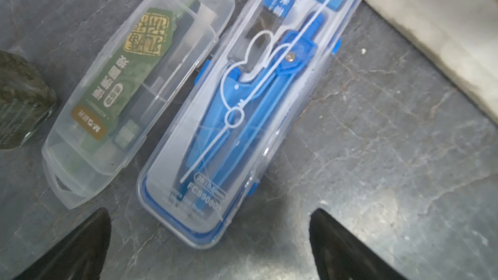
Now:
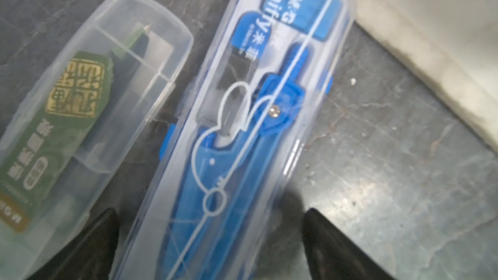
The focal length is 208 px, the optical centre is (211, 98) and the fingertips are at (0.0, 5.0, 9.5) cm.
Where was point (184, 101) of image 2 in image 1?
[220, 44]
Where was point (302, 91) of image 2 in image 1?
[315, 45]
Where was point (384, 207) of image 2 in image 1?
[387, 157]
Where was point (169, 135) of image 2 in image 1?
[204, 68]
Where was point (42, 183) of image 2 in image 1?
[117, 103]
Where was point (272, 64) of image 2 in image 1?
[293, 23]
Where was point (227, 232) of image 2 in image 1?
[242, 143]
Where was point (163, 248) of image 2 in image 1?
[190, 147]
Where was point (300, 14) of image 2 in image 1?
out of view
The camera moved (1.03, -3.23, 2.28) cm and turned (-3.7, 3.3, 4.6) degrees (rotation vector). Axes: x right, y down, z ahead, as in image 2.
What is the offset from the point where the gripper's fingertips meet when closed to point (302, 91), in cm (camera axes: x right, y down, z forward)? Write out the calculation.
In image 1: (315, 45)
Lens distortion: small
Without the rotation = (315, 45) rotated by (3.7, -3.3, -4.6) degrees = (297, 24)
Shift in y = 24 - 91 = -67 px
Pixels from centre = 24 - 98 = -74 px
Depth = (focal length · move down - pixels from centre · move ahead) / shift = (208 · (-3.23) - (-74) · 2.28) / (-67) = (-671.84 - (-168.72)) / (-67) = -503.12 / (-67) = 7.5 cm
Right of the camera = (x - centre x) · depth / focal length = (302 - 211) · 7.5 / 208 = 3.3 cm
Down from the camera = (y - centre y) · depth / focal length = (91 - 98) · 7.5 / 208 = -0.3 cm
From the fingertips = (right, down, depth) - fingertips = (3.3, -0.3, 7.5) - (0.0, 5.0, 9.5) = (3.3, -5.3, -2.0) cm
If I closed now, would that point be between the fingertips? no
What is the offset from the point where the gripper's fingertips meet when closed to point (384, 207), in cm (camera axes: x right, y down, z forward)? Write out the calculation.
In image 1: (387, 157)
Lens distortion: small
Without the rotation = (387, 157) rotated by (3.7, -3.3, -4.6) degrees = (369, 128)
Shift in y = 128 - 207 = -79 px
Pixels from centre = 128 - 98 = 30 px
Depth = (focal length · move down - pixels from centre · move ahead) / shift = (208 · (-3.23) - 30 · 2.28) / (-79) = (-671.84 - 68.4) / (-79) = -740.24 / (-79) = 9.4 cm
Right of the camera ≈ 7.8 cm
Down from the camera ≈ 4.6 cm
From the fingertips = (right, down, depth) - fingertips = (7.8, 4.6, 9.4) - (0.0, 5.0, 9.5) = (7.8, -0.4, -0.1) cm
If I closed now, would that point be between the fingertips? no
